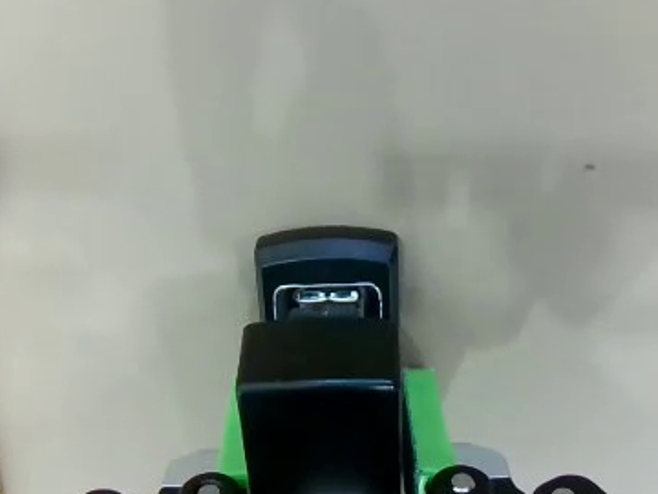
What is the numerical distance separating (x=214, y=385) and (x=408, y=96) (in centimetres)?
9.0

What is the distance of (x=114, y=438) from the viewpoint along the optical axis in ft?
0.611

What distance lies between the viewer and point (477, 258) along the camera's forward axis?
0.149 metres

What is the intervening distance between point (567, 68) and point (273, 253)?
76 millimetres

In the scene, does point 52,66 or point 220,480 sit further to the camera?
point 52,66

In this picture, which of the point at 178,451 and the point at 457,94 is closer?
the point at 457,94

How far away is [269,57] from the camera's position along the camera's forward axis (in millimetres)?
145

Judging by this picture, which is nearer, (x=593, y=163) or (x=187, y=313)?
(x=593, y=163)

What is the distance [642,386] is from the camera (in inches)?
5.91

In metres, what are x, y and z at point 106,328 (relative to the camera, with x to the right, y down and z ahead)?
(-0.061, 0.023, 0.175)

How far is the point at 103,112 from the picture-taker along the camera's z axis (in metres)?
0.157

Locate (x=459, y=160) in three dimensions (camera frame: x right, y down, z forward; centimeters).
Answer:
(2.9, -1.9, 14.4)

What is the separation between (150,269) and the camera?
0.167m

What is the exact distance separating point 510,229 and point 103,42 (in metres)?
0.107

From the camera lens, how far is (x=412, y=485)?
0.125 meters

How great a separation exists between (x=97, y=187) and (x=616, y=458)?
0.497 ft

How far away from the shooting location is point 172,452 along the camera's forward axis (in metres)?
0.183

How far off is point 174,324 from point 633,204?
117mm

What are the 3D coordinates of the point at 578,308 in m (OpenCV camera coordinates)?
(0.058, 0.015, 0.148)

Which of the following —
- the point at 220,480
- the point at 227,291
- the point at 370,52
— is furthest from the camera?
the point at 227,291

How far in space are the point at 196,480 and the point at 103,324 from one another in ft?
0.228

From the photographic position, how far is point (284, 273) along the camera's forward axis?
14.5 cm

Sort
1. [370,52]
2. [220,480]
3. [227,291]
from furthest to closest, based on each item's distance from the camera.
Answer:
[227,291]
[370,52]
[220,480]
